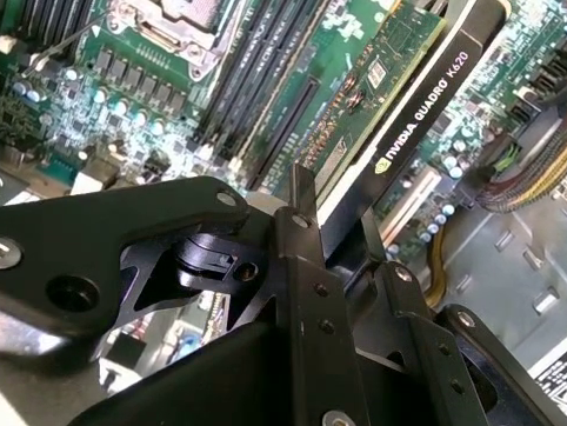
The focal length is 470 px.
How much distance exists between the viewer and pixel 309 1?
0.28 metres

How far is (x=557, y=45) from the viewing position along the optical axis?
0.28 m

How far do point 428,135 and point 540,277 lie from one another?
0.12 m

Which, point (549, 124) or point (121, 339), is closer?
point (121, 339)

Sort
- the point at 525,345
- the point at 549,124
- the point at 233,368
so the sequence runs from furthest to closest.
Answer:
the point at 549,124 > the point at 525,345 > the point at 233,368

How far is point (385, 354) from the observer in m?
0.10

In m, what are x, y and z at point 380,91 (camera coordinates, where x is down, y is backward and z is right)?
(-0.035, -0.133, 0.028)

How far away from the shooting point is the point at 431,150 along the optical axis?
1.030 feet

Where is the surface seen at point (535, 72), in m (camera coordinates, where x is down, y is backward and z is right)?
(-0.088, -0.285, 0.159)

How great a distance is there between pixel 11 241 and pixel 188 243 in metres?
0.04

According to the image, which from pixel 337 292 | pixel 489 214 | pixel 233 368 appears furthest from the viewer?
pixel 489 214

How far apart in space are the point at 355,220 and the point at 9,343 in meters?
0.09

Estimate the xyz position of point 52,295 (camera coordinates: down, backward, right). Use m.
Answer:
(0.012, -0.067, -0.033)

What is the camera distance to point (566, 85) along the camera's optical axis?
0.25 metres

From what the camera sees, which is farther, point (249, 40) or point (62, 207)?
point (249, 40)

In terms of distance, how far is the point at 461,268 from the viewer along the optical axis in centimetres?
30.3

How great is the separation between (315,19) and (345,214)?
0.19 meters

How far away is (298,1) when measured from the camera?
0.915ft

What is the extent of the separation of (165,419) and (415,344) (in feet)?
0.17

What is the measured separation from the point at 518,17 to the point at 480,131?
0.07m

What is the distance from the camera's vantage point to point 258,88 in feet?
1.00

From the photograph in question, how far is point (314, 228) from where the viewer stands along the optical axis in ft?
0.38
